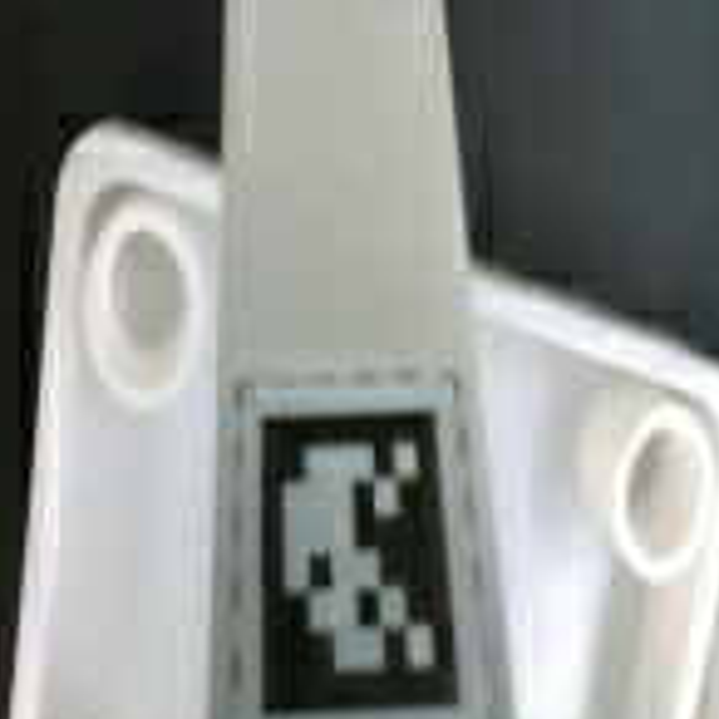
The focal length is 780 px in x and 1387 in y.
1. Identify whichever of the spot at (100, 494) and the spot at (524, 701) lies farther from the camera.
The spot at (524, 701)
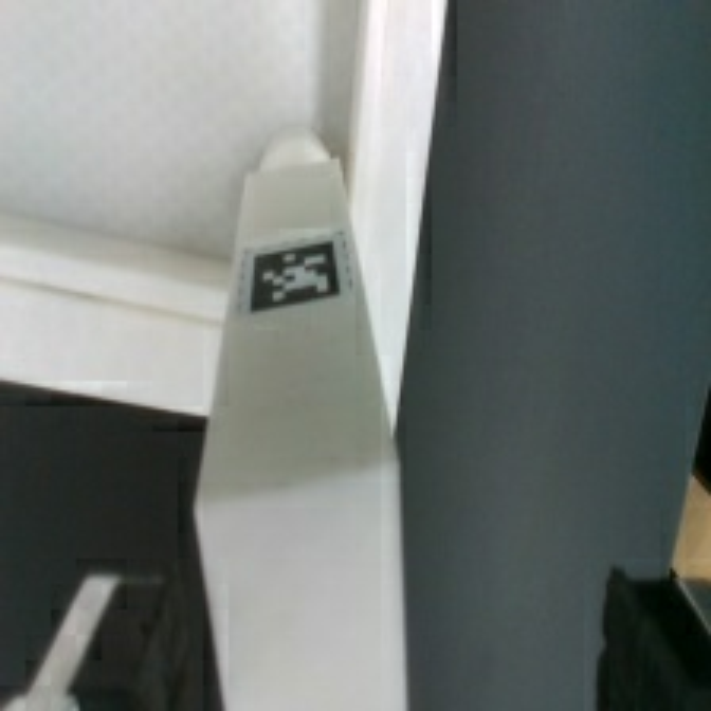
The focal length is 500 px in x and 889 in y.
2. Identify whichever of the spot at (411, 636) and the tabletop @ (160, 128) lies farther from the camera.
The spot at (411, 636)
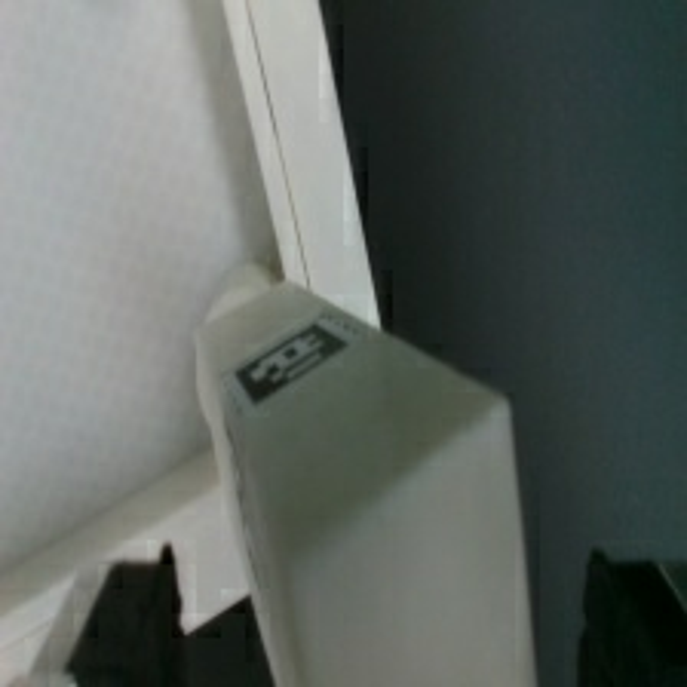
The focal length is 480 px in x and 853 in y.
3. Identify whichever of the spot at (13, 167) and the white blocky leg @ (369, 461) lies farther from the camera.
The spot at (13, 167)
